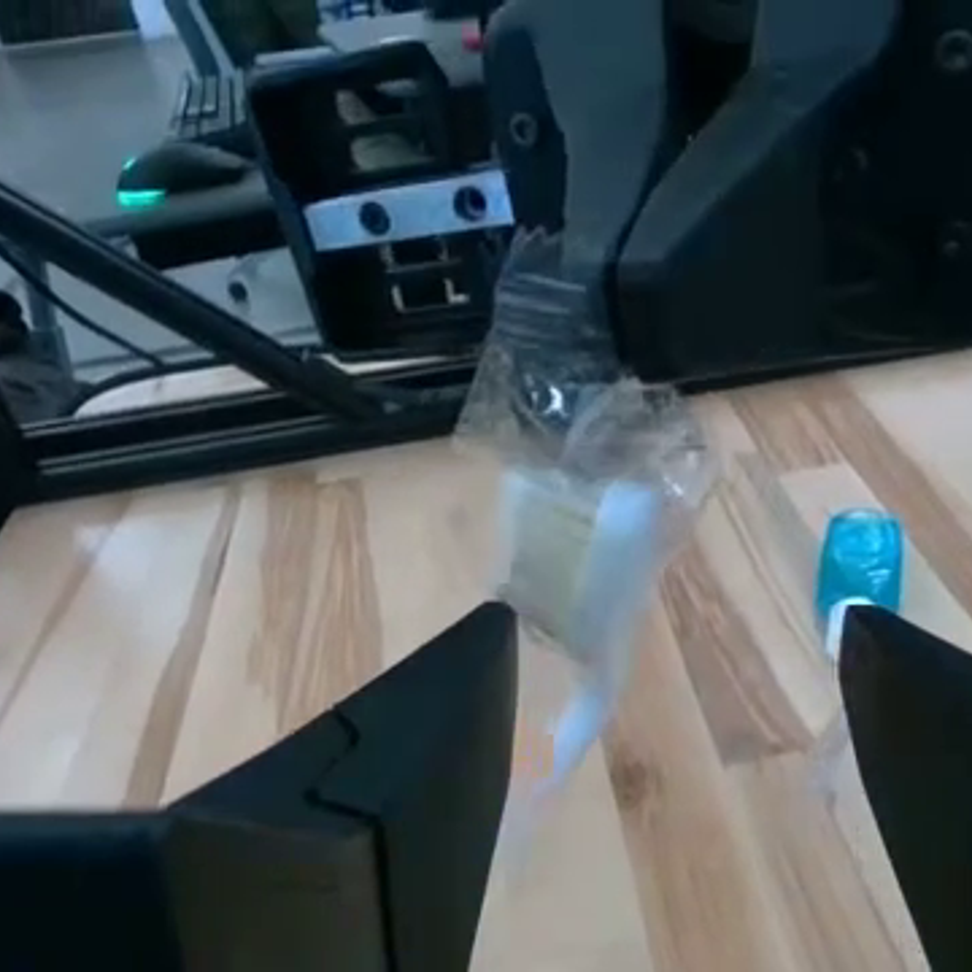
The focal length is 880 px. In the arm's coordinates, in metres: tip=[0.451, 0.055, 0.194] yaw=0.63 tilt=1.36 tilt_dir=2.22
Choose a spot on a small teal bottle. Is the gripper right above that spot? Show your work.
Small teal bottle: at (862, 535)
Going straight down, the gripper lands: below the picture
Gap right in the picture ≈ 0.097 m
Gap up in the picture ≈ 0.255 m
Picture right, in the arm's axes = (cos(yaw), sin(yaw)) = (cos(0.63), sin(0.63)) = (0.808, 0.589)
Picture up, in the arm's axes = (-sin(yaw), cos(yaw)) = (-0.589, 0.808)
Move = gap right × picture right + gap up × picture up = 0.097 × (0.808, 0.589) + 0.255 × (-0.589, 0.808) = (-0.072, 0.263) m
Target = tip + move = (0.451, 0.055) + (-0.072, 0.263) = (0.379, 0.318) m
Length of the move = √((-0.072)² + 0.263²) = 0.273 m
Lined up (within 0.02 m)? 0.273 ≥ 0.02, so no
